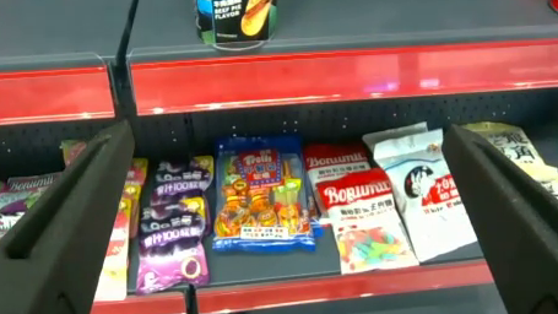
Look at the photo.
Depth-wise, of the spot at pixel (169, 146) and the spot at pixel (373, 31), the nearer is the spot at pixel (373, 31).
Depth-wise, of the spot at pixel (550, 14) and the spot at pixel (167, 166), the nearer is the spot at pixel (550, 14).
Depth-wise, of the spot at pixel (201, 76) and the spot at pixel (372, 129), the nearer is the spot at pixel (201, 76).
